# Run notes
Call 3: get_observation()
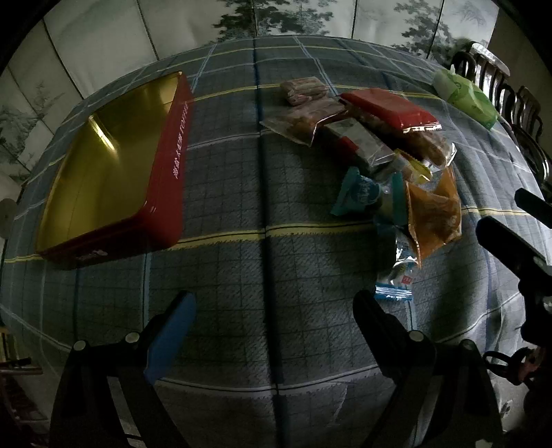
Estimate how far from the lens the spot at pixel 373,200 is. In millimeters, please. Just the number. 141
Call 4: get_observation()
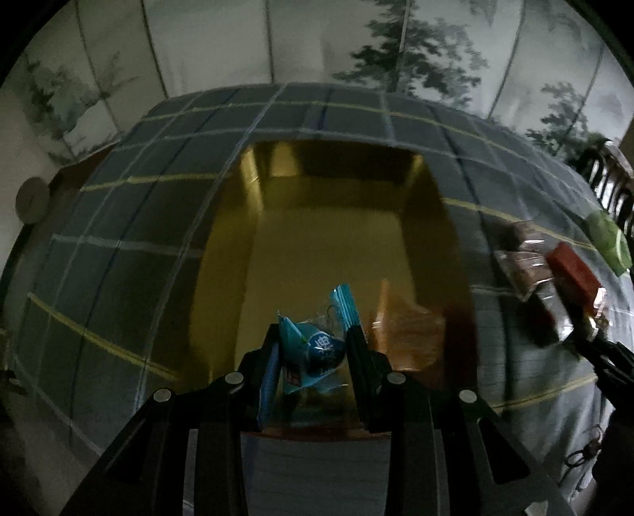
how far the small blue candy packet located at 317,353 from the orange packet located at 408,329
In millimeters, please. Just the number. 71
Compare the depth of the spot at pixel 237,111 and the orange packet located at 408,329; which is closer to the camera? orange packet located at 408,329
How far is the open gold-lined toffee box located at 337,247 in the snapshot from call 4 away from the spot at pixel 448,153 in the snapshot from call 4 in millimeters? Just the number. 254
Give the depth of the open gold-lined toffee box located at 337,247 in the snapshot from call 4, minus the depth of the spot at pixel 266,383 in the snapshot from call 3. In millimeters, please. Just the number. 101
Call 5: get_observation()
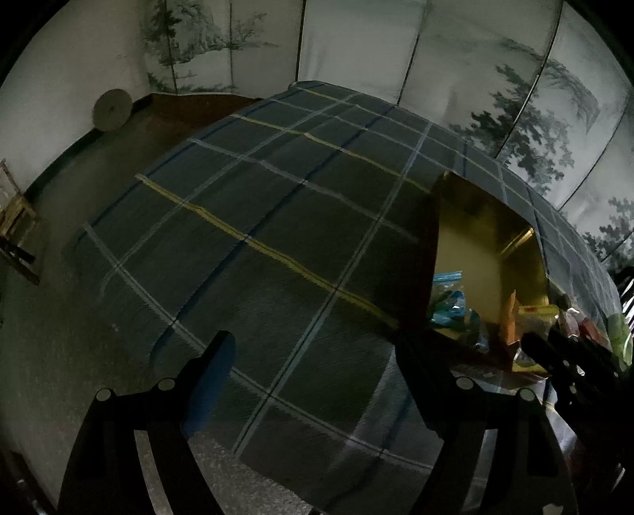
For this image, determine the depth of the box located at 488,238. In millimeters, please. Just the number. 292
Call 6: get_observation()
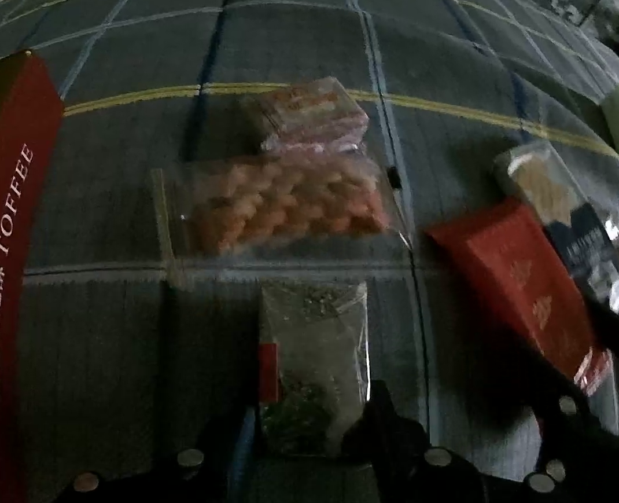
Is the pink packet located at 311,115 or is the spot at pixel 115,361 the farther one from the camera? pink packet located at 311,115
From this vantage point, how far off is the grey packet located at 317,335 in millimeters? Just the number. 109
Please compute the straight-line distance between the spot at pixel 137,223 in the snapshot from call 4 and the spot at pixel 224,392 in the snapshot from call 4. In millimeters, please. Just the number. 263
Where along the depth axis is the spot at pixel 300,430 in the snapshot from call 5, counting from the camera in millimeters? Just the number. 157
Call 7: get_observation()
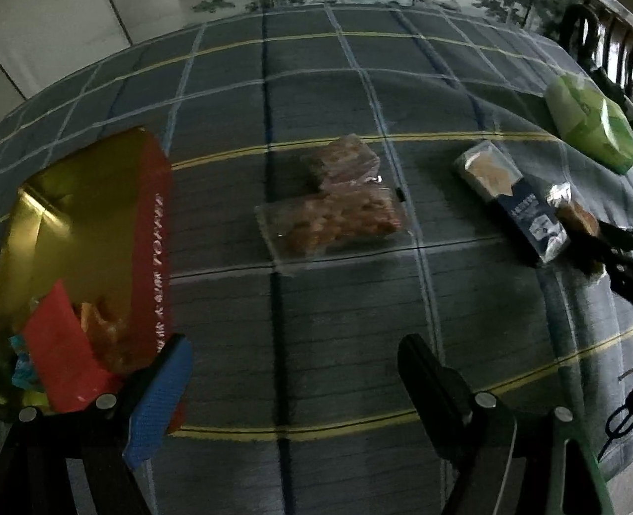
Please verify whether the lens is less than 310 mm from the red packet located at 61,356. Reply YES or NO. YES
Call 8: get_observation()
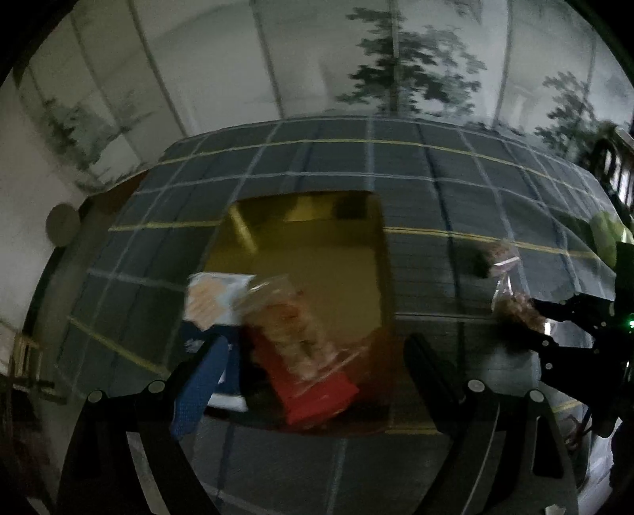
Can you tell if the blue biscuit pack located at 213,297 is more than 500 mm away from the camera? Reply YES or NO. NO
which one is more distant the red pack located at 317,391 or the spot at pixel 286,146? spot at pixel 286,146
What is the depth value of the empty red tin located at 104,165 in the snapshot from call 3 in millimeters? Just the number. 207
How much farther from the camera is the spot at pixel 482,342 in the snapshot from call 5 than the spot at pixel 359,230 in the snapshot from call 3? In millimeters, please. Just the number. 30
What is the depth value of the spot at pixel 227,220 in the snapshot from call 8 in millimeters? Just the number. 272
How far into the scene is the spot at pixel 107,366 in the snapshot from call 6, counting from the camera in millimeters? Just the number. 120
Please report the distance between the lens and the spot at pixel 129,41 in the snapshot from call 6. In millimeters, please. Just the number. 207
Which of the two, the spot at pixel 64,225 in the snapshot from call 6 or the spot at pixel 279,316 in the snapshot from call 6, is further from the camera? spot at pixel 64,225 in the snapshot from call 6
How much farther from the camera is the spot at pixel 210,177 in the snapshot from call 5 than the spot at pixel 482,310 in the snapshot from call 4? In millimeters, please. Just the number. 103
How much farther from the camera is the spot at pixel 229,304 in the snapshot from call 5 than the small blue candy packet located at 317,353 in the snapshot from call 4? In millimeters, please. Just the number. 97
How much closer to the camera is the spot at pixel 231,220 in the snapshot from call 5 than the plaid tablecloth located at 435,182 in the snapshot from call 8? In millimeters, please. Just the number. 72
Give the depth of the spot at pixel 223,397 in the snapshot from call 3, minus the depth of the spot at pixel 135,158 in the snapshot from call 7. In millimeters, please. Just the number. -128
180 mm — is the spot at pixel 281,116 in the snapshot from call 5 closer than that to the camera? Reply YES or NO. NO
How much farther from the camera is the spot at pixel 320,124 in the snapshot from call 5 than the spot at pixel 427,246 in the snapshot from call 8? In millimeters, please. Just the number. 126
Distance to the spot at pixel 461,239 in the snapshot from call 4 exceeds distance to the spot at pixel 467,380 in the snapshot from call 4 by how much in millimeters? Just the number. 99
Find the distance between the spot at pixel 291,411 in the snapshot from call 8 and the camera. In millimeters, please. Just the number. 157
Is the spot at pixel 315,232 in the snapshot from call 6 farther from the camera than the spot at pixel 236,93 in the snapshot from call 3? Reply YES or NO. NO
